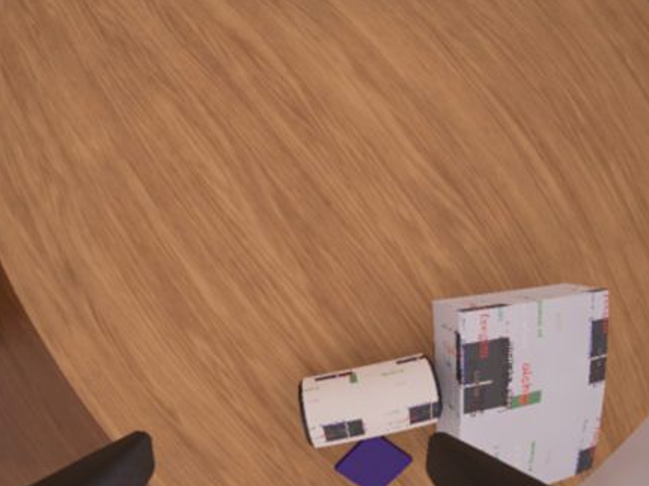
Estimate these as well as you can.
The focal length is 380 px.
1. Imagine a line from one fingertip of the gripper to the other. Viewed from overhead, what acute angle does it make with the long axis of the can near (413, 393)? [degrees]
13 deg
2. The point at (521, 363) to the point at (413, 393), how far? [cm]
9.8 cm
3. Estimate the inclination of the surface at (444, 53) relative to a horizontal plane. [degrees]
0 deg
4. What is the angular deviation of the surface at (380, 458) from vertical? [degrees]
90 deg
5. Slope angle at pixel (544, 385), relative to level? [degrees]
0 deg
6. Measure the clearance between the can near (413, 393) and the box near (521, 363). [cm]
1.0 cm
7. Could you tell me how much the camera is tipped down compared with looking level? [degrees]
88 deg
